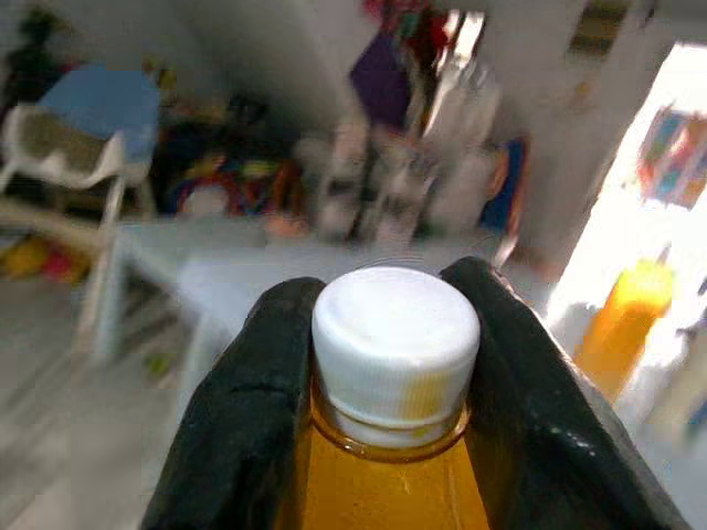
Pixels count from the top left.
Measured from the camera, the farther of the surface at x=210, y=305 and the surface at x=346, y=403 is the surface at x=210, y=305.
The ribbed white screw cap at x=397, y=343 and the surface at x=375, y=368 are 5 millimeters apart.
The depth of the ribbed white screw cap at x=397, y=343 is 65 millimeters.
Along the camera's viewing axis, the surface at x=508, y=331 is 70 millimeters out.
